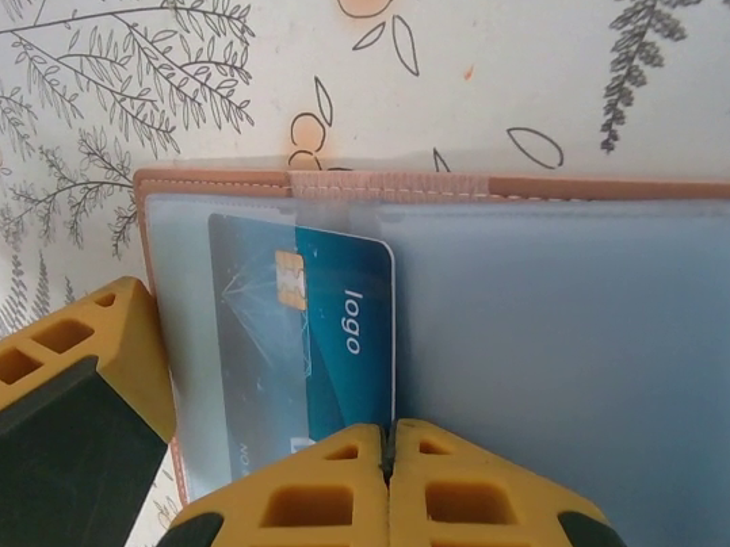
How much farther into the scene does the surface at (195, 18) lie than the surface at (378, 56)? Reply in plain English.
It's 1.0 inches farther away.
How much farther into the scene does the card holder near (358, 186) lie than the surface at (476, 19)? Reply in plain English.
It's 0.8 inches farther away.
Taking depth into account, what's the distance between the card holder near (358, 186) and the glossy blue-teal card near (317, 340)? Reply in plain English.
That's roughly 1.3 inches.
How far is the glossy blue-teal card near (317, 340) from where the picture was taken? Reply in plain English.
Close to 4.3 inches.
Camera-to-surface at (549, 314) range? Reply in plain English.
I'd estimate 3.2 inches.
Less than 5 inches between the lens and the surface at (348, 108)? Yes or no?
Yes
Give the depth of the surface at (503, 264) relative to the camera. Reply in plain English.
3.3 inches.
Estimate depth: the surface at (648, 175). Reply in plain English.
I'd say 2.8 inches.
